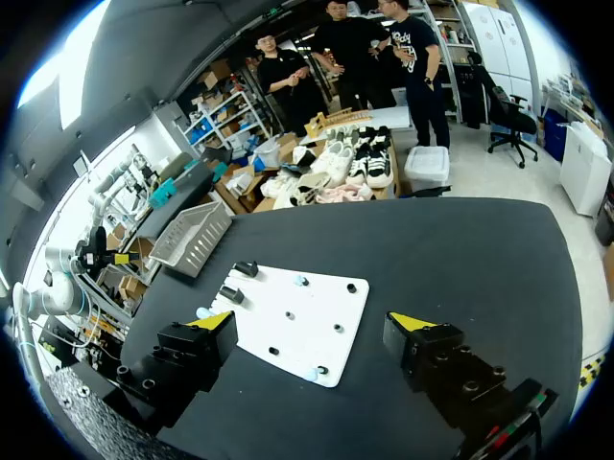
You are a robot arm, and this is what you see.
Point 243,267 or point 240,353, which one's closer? point 240,353
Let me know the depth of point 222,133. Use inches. 134.2
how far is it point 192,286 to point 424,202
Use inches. 23.2
